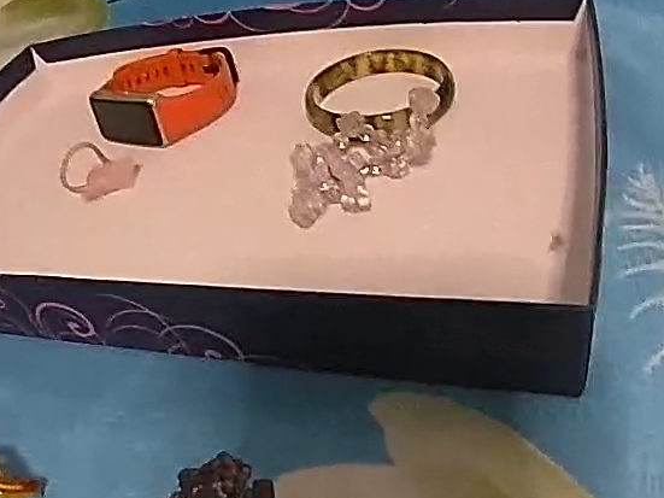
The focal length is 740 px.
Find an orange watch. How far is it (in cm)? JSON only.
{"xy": [158, 100], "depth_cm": 29.9}
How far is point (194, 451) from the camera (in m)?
0.197
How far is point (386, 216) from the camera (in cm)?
24.0
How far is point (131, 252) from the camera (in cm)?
26.9
